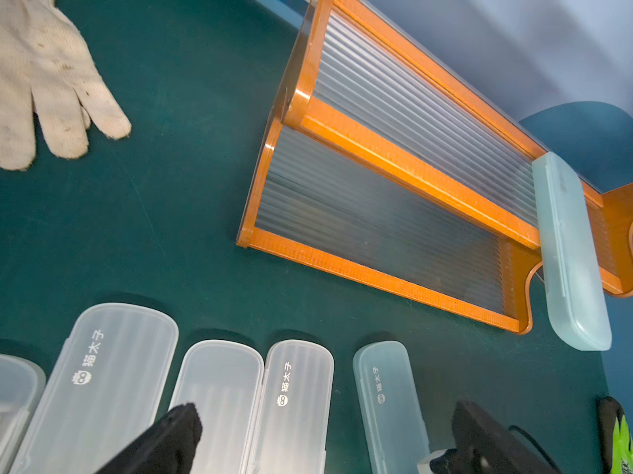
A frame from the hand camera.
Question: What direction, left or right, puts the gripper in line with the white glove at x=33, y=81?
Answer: left

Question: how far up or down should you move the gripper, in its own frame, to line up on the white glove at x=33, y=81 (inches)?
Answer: up 4 inches

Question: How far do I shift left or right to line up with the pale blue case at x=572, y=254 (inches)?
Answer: right 10 inches

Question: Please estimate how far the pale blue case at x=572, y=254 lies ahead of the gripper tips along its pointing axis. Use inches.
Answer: approximately 7 inches

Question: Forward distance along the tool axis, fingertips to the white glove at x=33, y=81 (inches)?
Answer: approximately 8 inches

